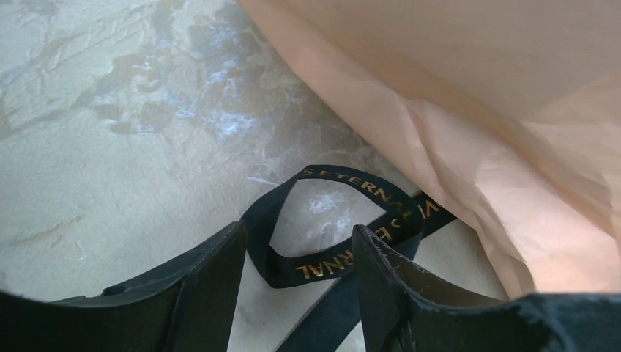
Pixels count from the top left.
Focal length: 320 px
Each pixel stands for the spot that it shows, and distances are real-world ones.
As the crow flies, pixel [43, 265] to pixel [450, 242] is 22.6 cm.
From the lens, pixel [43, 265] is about 16.0 cm away.
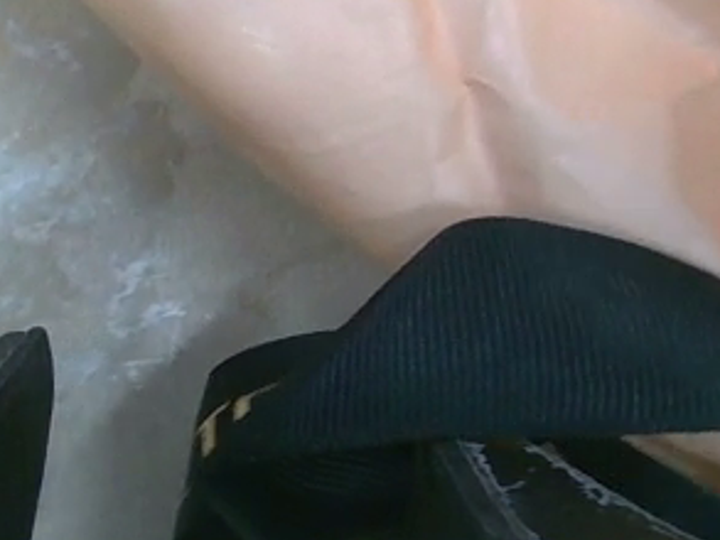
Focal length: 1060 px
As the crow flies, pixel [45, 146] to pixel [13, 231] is 1.6 cm.
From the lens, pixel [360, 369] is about 11.3 cm away.
